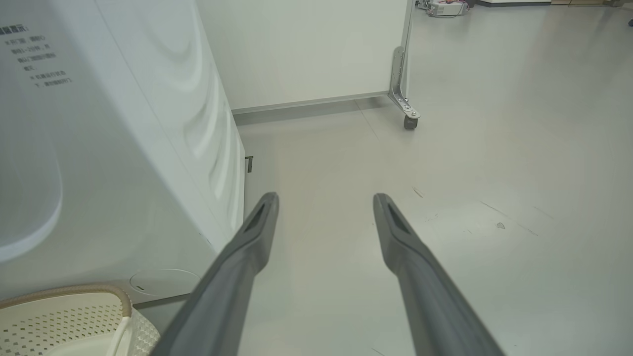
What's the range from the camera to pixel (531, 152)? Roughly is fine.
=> Close to 70 cm.
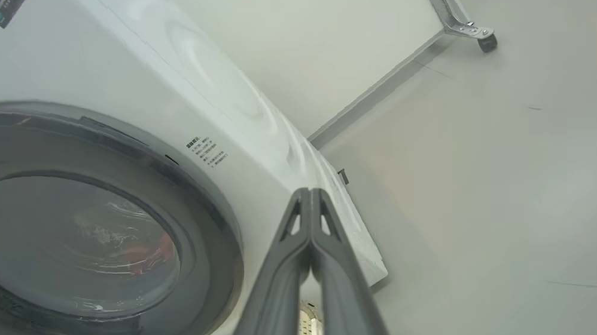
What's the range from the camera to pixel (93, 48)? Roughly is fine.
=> Close to 29 cm.
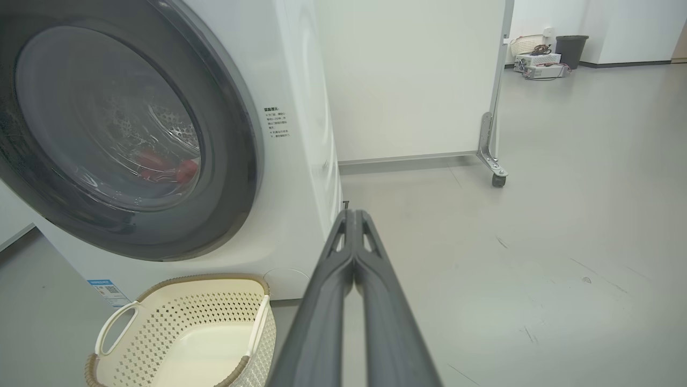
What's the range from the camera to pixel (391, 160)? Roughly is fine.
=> Close to 108 cm.
